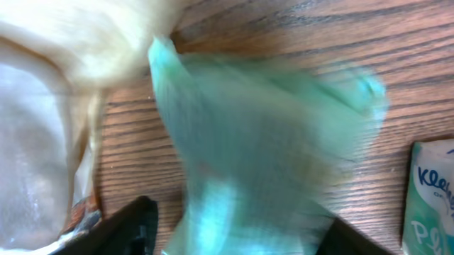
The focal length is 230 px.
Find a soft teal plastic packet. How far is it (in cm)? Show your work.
Position in the image: (262, 142)
Opposite edges: (174, 145), (367, 145)
Size in the image = 367 - 174 = 193 px
Real size ≈ 9.6 cm
Depth = focal length * real size / size in the image = 230 * 9.6 / 193 = 11.4 cm
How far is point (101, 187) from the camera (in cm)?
13.4
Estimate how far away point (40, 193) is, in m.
0.136
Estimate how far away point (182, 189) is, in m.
0.130
